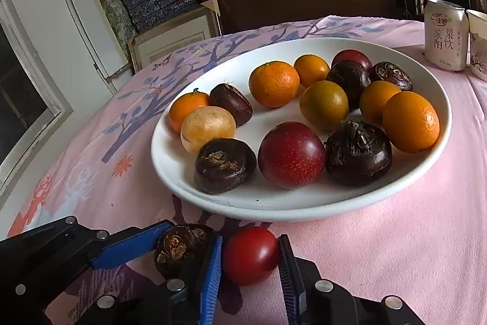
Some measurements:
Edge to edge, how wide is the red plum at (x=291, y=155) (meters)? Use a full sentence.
The estimated width of the red plum at (x=291, y=155) is 0.039 meters.
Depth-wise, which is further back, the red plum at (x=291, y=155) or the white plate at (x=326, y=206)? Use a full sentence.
Of the red plum at (x=291, y=155) and the white plate at (x=326, y=206), the one farther from the camera is the red plum.
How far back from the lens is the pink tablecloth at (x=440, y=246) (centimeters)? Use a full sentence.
The estimated depth of the pink tablecloth at (x=440, y=246) from the camera is 9.7 centimeters.
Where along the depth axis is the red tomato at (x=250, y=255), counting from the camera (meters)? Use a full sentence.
From the viewpoint of this photo, the red tomato at (x=250, y=255) is 0.108 meters away.
